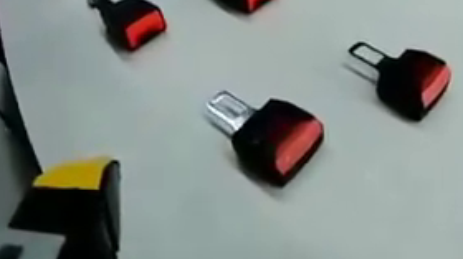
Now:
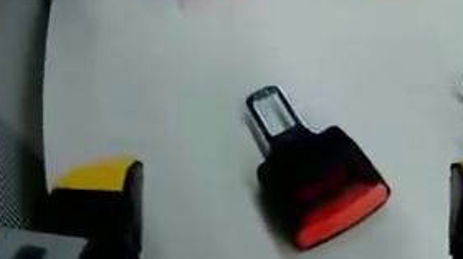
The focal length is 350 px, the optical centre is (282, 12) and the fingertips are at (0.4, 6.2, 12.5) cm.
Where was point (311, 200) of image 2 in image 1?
[274, 138]
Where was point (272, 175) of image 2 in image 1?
[241, 142]
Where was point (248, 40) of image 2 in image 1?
[190, 73]
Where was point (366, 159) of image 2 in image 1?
[298, 108]
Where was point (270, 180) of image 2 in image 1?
[241, 146]
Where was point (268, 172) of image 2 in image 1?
[238, 140]
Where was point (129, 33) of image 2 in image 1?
[95, 92]
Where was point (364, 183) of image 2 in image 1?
[304, 121]
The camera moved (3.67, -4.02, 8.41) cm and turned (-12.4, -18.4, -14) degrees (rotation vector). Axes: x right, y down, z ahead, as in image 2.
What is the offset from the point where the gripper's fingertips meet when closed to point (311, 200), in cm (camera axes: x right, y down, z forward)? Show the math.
Same point in image 1: (274, 138)
Lens distortion: too large to triangulate
Estimated depth ≈ 12.9 cm
Right of the camera ≈ 1.2 cm
Down from the camera ≈ 7.7 cm
From the fingertips = (right, down, depth) − fingertips = (1.2, 7.7, 12.9) − (0.4, 6.2, 12.5) = (0.8, 1.5, 0.4) cm
Between the fingers? maybe
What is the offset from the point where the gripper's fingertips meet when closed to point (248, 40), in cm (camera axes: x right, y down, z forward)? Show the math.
Same point in image 1: (190, 73)
Lens distortion: too large to triangulate
Estimated depth ≈ 23.0 cm
Right of the camera = (x − centre x) × depth / focal length = (248 − 282) × 23.0 / 350 = -2.2 cm
Down from the camera = (y − centre y) × depth / focal length = (40 − 12) × 23.0 / 350 = 1.8 cm
From the fingertips = (right, down, depth) − fingertips = (-2.2, 1.8, 23.0) − (0.4, 6.2, 12.5) = (-2.6, -4.4, 10.5) cm
Between the fingers? no
